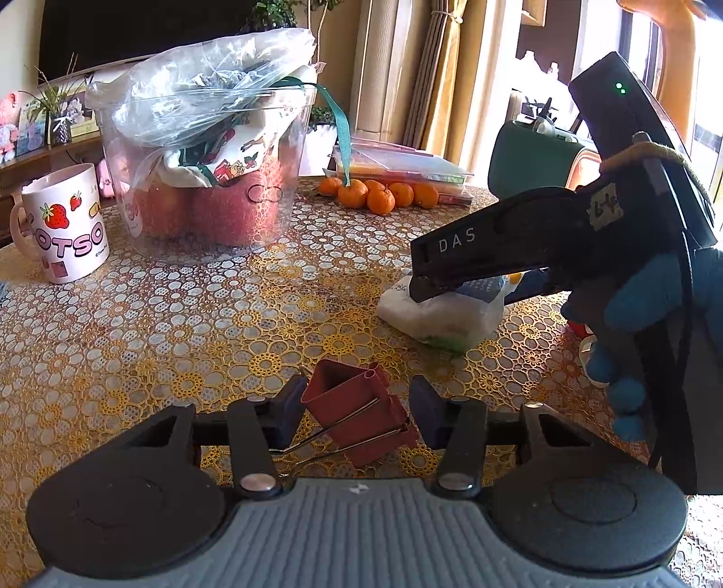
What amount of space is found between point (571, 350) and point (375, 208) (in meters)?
0.27

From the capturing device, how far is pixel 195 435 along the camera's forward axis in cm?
8.2

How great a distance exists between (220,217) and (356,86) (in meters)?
1.55

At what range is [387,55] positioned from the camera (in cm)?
127.7

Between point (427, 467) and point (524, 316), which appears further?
point (524, 316)

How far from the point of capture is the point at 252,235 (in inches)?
11.54

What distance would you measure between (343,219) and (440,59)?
4.472ft

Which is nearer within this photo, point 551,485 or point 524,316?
point 551,485

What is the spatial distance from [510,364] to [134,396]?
9.49 inches

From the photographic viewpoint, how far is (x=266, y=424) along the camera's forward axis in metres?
0.09

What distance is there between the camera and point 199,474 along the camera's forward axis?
2.27 inches

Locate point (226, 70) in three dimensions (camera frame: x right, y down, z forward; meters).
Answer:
(-0.117, -0.206, 0.235)

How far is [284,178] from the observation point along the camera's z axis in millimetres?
306

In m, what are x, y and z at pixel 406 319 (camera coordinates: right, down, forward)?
(0.032, 0.012, 0.220)

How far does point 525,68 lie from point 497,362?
186.8 centimetres

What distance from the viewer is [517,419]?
8.7cm

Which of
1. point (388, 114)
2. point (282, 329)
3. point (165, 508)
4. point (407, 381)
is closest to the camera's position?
point (165, 508)

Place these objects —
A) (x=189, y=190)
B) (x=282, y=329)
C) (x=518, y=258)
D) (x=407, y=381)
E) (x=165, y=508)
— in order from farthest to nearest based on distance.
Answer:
(x=189, y=190) > (x=282, y=329) > (x=407, y=381) > (x=518, y=258) > (x=165, y=508)

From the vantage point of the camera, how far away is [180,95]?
21.4 cm

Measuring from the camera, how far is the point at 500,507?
0.162 feet

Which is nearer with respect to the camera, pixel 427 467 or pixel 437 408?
pixel 437 408

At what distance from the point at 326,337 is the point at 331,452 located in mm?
83

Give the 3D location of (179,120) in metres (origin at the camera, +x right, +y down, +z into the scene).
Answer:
(-0.146, -0.147, 0.221)
